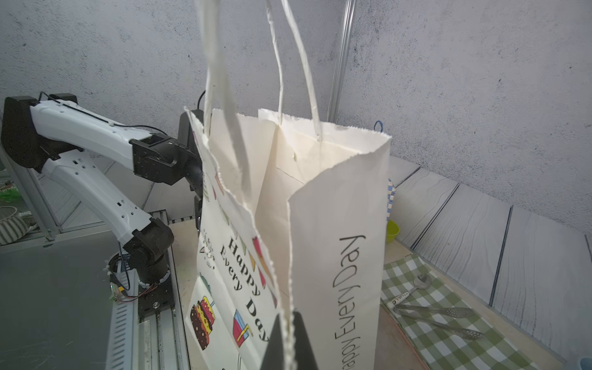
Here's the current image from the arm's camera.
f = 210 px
**Question:** Judge whether the surface at (72, 215) lies more than 1000 mm away from the camera.
**Answer:** Nope.

**Question:** Judge whether the surface at (455, 93) lies more than 1200 mm away from the camera.
**Answer:** Nope.

**Question:** Judge whether the surface at (349, 67) lies more than 2000 mm away from the camera.
**Answer:** Nope.

**Question:** Judge whether the surface at (493, 276) lies more than 400 mm away from the camera.
**Answer:** Yep.

**Question:** Judge whether the surface at (484, 247) lies more than 1200 mm away from the camera.
**Answer:** Nope.

**Question:** Judge whether the surface at (71, 118) lies more than 700 mm away from the camera.
**Answer:** Nope.

**Question:** The surface at (434, 34): more than 1000 mm from the lens or not?
**Answer:** Nope.

